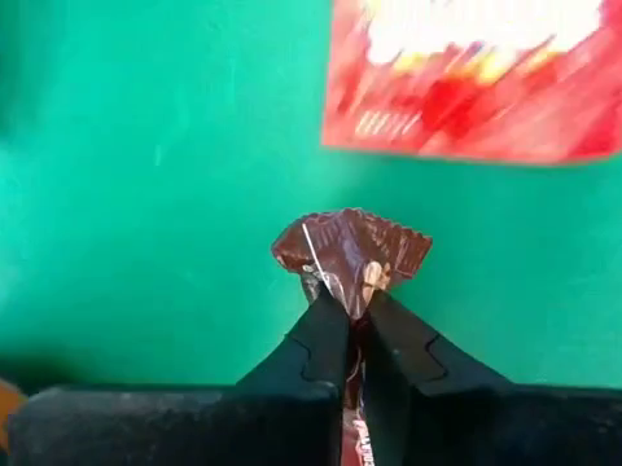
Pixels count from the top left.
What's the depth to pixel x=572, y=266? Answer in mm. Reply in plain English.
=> From the viewpoint of this photo, pixel x=572, y=266 is 131 mm away.
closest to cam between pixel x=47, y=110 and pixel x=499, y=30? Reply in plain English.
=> When pixel x=47, y=110 and pixel x=499, y=30 are compared by distance to the camera, the closer is pixel x=499, y=30.
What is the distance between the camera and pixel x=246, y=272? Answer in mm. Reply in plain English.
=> In this image, the depth of pixel x=246, y=272 is roughly 155 mm.
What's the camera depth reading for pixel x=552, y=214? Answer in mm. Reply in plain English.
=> Looking through the camera, pixel x=552, y=214 is about 129 mm away.
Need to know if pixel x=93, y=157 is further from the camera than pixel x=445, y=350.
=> yes
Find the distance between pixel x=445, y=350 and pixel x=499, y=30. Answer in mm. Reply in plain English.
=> Measured point to point, pixel x=445, y=350 and pixel x=499, y=30 are 96 mm apart.
